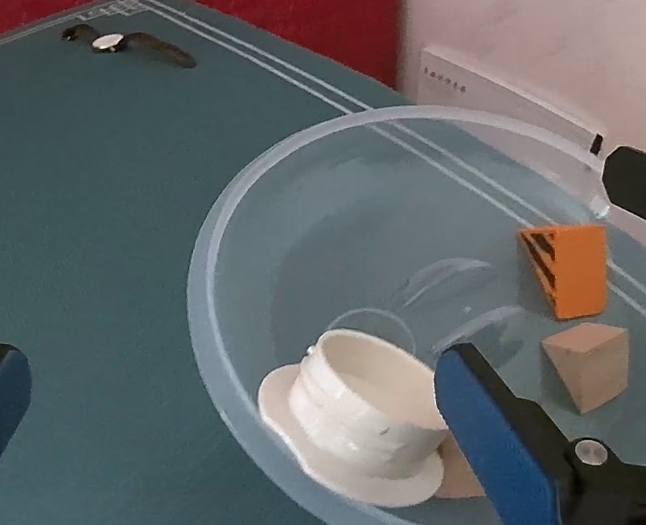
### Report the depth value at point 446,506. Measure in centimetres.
15.1 centimetres

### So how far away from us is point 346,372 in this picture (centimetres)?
15.6 centimetres

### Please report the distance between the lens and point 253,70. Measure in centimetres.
36.3 centimetres

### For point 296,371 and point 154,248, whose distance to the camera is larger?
Point 154,248

